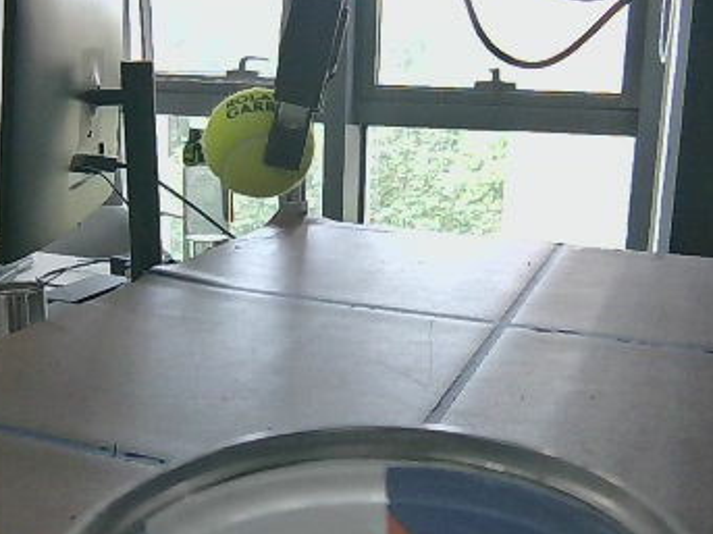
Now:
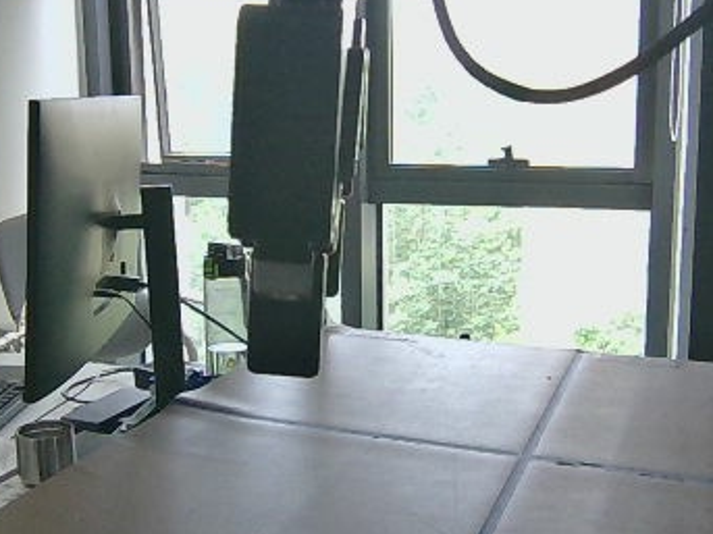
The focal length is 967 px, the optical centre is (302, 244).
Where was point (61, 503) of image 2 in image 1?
[29, 350]
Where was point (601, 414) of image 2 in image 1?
[579, 292]
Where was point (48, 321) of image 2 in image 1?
[21, 188]
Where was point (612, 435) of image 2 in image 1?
[590, 309]
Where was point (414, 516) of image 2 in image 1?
[388, 366]
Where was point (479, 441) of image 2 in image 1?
[456, 311]
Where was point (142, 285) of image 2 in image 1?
[120, 165]
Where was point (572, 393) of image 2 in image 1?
[551, 276]
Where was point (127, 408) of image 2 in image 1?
[101, 290]
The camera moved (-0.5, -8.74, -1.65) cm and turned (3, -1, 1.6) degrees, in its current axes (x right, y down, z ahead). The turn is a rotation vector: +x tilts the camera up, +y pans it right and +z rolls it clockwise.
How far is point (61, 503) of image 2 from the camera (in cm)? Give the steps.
Same point in image 1: (29, 350)
Lens distortion: small
Corrected for the turn = (29, 350) rotated by (-3, 1, -1.6) degrees = (49, 408)
Disparity in y = 408 - 503 = -95 px
Pixels from centre = 408 - 244 = 164 px
Depth = (focal length * move down - pixels from centre * move ahead) / disparity = (967 * (-8.74) - 164 * (-1.65)) / (-95) = (-8451.58 - (-270.6)) / (-95) = -8180.98 / (-95) = 86.1 cm
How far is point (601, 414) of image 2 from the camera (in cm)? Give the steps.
Same point in image 1: (579, 292)
Lens distortion: small
Corrected for the turn = (579, 292) rotated by (-3, 1, -1.6) degrees = (600, 335)
Disparity in y = 335 - 414 = -79 px
Pixels from centre = 335 - 244 = 91 px
Depth = (focal length * move down - pixels from centre * move ahead) / disparity = (967 * (-8.74) - 91 * (-1.65)) / (-79) = (-8451.58 - (-150.15)) / (-79) = -8301.43 / (-79) = 105.1 cm
